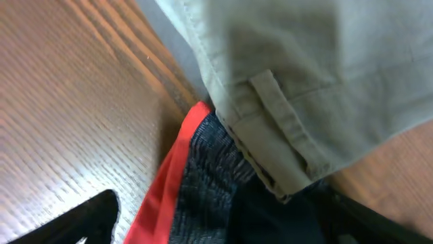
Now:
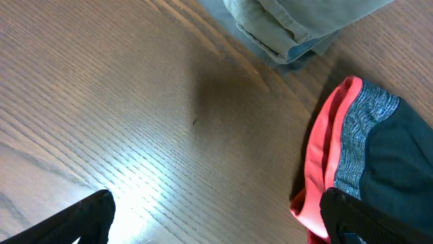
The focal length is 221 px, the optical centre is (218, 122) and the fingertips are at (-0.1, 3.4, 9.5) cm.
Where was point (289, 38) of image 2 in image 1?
[297, 168]
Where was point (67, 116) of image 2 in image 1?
out of view
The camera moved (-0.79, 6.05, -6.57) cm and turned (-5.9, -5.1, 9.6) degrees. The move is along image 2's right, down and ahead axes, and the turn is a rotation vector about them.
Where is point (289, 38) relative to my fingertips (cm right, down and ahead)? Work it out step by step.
In image 1: (297, 168)
Lens distortion: small
Without the rotation = (297, 168) rotated by (5.9, 5.1, -9.6) degrees = (324, 130)
Shift in y = 130 - 38 = 92 px
Pixels from centre = 130 - 122 = 8 px
Depth = (focal length * move down - pixels from centre * move ahead) / shift = (221 * 6.05 - 8 * (-6.57)) / 92 = (1337.05 - (-52.56)) / 92 = 1389.61 / 92 = 15.1 cm
Right of the camera = (x - centre x) * depth / focal length = (289 - 218) * 15.1 / 221 = 4.9 cm
Down from the camera = (y - centre y) * depth / focal length = (38 - 122) * 15.1 / 221 = -5.7 cm
From the fingertips = (right, down, depth) - fingertips = (4.9, -5.7, 15.1) - (-0.1, 3.4, 9.5) = (5.0, -9.1, 5.6) cm
Is that point where the fingertips would close? no
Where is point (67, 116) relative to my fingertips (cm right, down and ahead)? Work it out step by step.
In image 1: out of view, so can't triangulate
Estimated depth ~ 21.4 cm
Right of the camera = (x - centre x) * depth / focal length = (67 - 218) * 21.4 / 221 = -14.6 cm
Down from the camera = (y - centre y) * depth / focal length = (116 - 122) * 21.4 / 221 = -0.6 cm
From the fingertips = (right, down, depth) - fingertips = (-14.6, -0.6, 21.4) - (-0.1, 3.4, 9.5) = (-14.5, -4.0, 11.9) cm
Is that point where the fingertips would close? no
